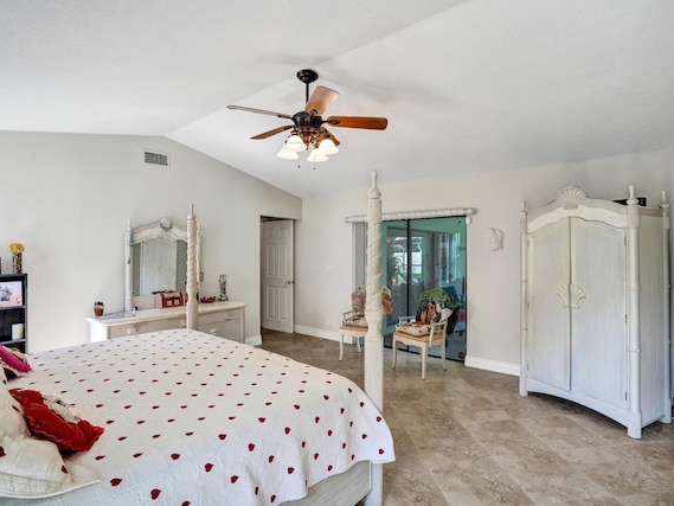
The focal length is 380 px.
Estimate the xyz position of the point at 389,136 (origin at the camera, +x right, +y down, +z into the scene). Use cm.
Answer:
(53, -118, 382)

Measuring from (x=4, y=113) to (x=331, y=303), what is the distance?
433 cm

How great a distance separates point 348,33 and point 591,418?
3499 millimetres

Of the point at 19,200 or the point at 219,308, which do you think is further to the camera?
the point at 219,308

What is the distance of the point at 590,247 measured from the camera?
312 centimetres

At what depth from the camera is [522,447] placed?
8.74 ft

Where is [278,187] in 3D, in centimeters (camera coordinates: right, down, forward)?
(-91, -103, 592)

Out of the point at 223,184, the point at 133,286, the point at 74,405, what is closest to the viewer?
the point at 74,405

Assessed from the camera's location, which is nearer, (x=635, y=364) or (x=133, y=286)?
(x=635, y=364)

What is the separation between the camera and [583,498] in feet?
6.94

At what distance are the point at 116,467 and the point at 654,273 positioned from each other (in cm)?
373

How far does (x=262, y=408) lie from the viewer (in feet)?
5.47

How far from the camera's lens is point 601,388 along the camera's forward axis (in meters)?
3.04

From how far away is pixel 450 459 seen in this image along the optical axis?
8.29 ft

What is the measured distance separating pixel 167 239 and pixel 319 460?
12.3 ft

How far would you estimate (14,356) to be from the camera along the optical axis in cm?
216

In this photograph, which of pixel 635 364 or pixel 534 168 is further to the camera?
pixel 534 168

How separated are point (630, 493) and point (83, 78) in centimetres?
415

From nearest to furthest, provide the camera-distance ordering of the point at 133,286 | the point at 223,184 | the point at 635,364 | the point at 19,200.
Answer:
the point at 635,364, the point at 19,200, the point at 133,286, the point at 223,184

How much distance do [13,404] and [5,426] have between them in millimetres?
226

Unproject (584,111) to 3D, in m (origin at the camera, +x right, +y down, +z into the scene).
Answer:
(1.93, -1.10, 2.91)

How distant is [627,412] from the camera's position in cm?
285

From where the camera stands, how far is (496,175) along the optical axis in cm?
430
